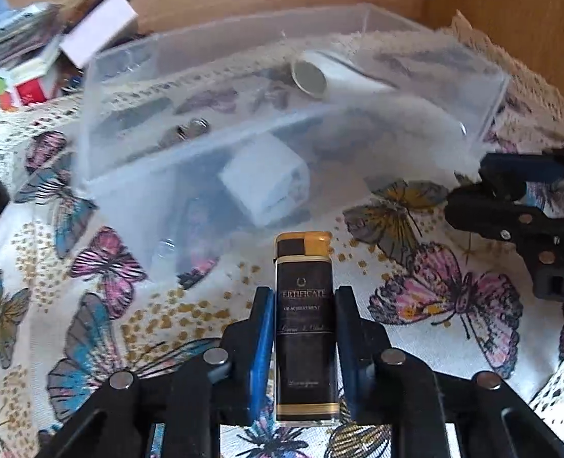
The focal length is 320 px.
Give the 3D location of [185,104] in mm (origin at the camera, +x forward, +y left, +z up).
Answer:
(251, 86, 107)

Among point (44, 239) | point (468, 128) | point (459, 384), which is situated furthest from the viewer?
point (468, 128)

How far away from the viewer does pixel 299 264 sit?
12.5 cm

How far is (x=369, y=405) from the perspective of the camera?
67mm

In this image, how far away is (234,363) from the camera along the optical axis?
80 millimetres

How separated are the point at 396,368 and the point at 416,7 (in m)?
0.530

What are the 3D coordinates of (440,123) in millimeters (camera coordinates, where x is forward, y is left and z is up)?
(198, -114, 76)

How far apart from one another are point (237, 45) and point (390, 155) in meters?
0.170

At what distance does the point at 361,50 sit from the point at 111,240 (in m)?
0.288

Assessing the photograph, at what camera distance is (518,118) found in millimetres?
251

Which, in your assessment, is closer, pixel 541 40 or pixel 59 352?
pixel 59 352

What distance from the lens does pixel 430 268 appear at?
153mm

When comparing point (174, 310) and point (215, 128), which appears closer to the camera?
point (174, 310)

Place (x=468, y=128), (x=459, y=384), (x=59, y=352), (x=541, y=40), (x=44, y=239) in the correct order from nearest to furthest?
(x=459, y=384) < (x=59, y=352) < (x=44, y=239) < (x=468, y=128) < (x=541, y=40)

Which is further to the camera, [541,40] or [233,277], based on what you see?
[541,40]

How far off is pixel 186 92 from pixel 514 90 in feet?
1.281

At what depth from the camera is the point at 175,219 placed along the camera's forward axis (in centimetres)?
12.5

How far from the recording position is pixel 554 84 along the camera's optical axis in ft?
0.802

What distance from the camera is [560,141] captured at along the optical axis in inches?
8.42

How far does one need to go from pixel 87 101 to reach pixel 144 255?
0.084m

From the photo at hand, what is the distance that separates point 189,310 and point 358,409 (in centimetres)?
9.6

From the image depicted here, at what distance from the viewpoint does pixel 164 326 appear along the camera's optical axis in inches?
5.32

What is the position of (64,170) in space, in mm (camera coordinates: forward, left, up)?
(193, 165, 42)
